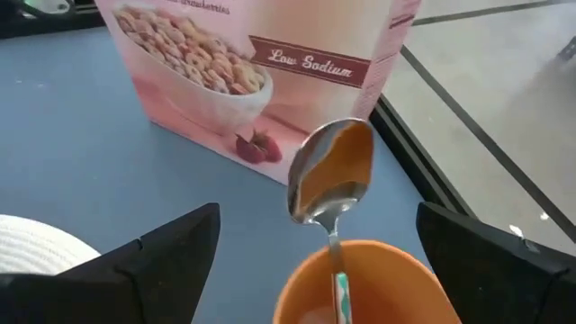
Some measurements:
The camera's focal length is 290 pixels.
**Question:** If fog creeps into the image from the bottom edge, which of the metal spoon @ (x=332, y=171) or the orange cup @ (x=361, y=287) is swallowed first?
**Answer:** the orange cup

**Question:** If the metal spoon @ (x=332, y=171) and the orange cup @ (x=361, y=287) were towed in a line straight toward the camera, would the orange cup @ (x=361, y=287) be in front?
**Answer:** no

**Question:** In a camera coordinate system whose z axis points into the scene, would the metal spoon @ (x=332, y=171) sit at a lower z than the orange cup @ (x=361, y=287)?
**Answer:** yes

